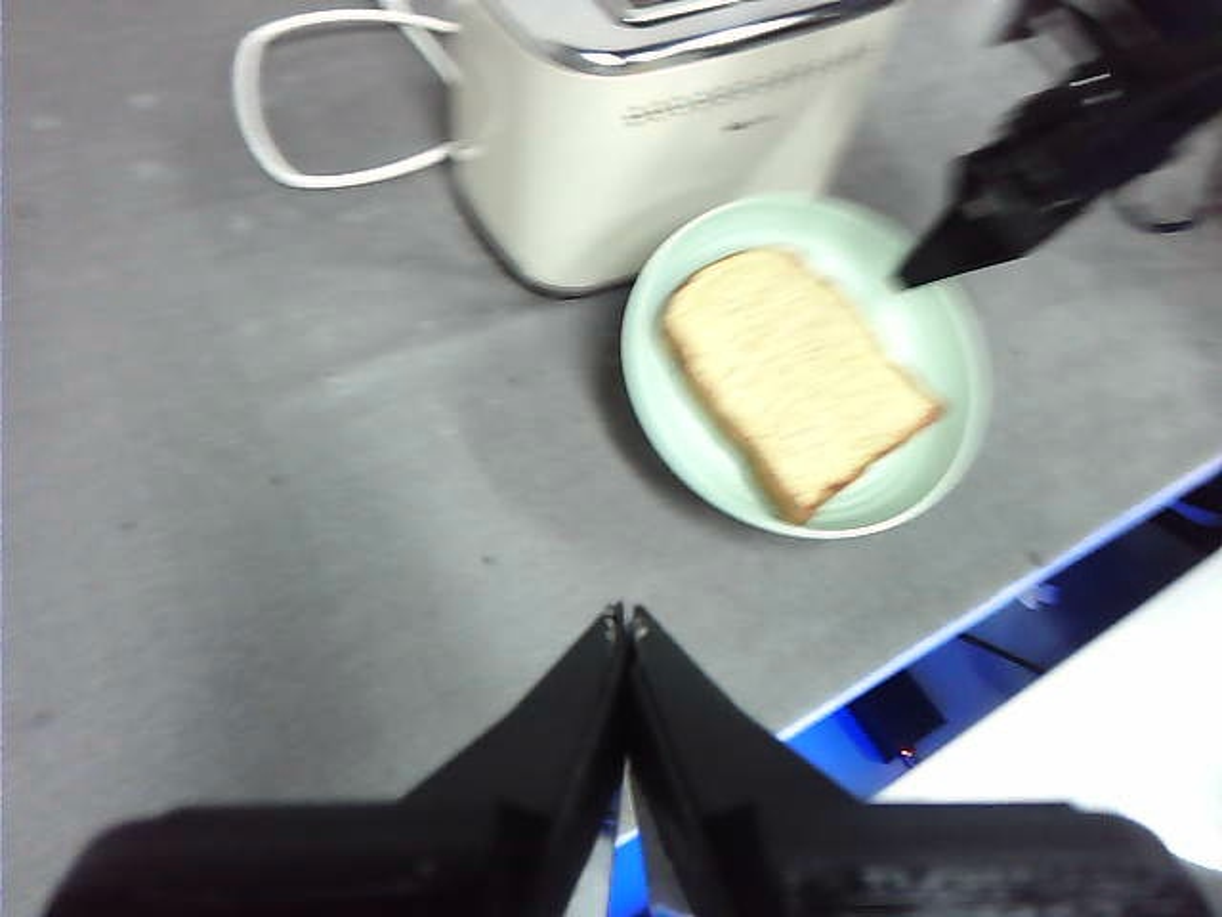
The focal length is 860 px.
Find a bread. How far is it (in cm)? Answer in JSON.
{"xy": [778, 354], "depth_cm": 51.1}
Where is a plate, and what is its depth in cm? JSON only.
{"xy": [927, 329], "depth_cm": 53.6}
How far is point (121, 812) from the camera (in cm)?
37.9
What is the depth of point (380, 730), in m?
0.41
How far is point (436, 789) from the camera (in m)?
0.08
